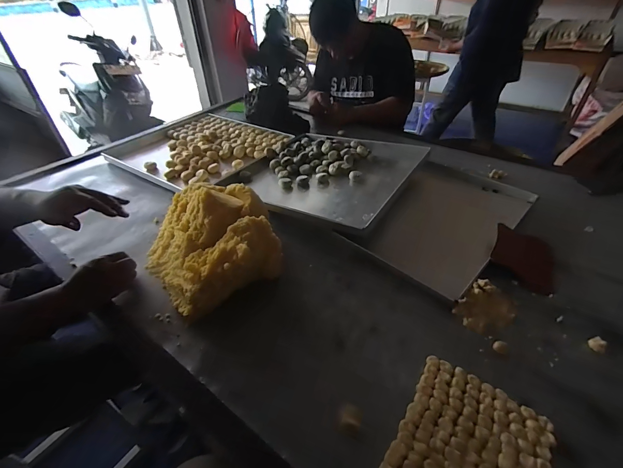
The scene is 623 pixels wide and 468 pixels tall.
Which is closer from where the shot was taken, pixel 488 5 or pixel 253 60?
pixel 488 5

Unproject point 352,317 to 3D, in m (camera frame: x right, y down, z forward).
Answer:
(0.079, 0.162, 0.599)

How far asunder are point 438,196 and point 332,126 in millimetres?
597

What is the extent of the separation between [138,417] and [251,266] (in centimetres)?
88.0

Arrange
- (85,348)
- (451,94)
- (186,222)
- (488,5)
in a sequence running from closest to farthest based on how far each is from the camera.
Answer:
1. (186,222)
2. (85,348)
3. (488,5)
4. (451,94)

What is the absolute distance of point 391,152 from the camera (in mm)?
1014

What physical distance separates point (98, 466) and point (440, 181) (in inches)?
54.58

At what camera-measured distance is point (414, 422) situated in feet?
1.470

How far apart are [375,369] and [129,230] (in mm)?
692

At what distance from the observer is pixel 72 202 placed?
55.1 centimetres

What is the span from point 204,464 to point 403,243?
779 millimetres

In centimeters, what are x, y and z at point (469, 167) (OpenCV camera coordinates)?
(52.4, -21.9, 102.7)

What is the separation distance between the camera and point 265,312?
0.613 metres

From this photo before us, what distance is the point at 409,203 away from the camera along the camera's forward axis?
1023 millimetres

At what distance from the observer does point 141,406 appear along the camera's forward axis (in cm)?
107.9

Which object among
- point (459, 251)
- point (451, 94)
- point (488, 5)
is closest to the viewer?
point (459, 251)

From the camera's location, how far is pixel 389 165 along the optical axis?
3.168 ft

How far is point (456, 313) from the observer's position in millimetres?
588

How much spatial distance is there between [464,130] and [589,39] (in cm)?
98.3

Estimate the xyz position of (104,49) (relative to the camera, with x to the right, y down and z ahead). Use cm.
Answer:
(-134.0, -119.3, 200.2)

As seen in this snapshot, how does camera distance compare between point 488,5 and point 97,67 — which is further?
point 97,67

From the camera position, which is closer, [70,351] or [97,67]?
[70,351]

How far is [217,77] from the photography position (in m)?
2.050
